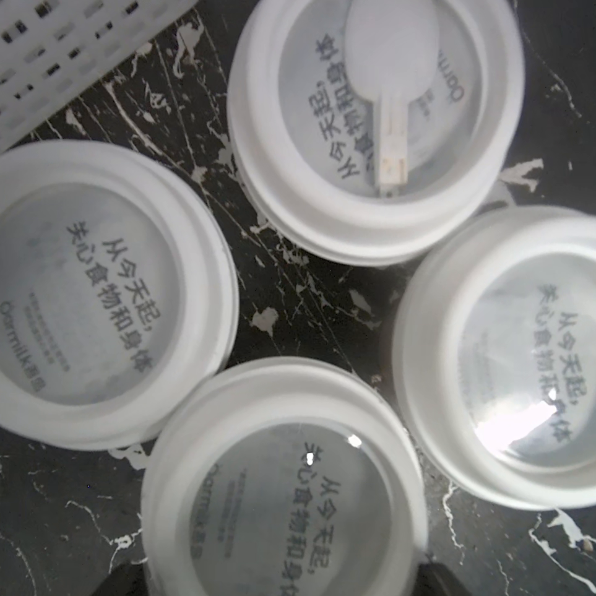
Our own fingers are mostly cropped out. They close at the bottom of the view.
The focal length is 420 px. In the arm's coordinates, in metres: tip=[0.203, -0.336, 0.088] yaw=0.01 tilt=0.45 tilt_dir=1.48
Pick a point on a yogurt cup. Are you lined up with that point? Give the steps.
Yogurt cup: at (79, 280)
Spot straight below the gripper: (283, 585)
Offset right in the image ≈ -0.051 m
Offset up in the image ≈ 0.068 m
Image right, in the arm's axes = (cos(yaw), sin(yaw)) = (cos(0.01), sin(0.01)) = (1.000, 0.010)
Image up, in the arm's axes = (-sin(yaw), cos(yaw)) = (-0.010, 1.000)
Move = offset right × image right + offset up × image up = -0.051 × (1.000, 0.010) + 0.068 × (-0.010, 1.000) = (-0.052, 0.067) m
New position = tip + move = (0.203, -0.336) + (-0.052, 0.067) = (0.151, -0.269) m
Distance to move = √((-0.052)² + 0.067²) = 0.085 m
Lined up (within 0.02 m)? 0.085 ≥ 0.02, so no
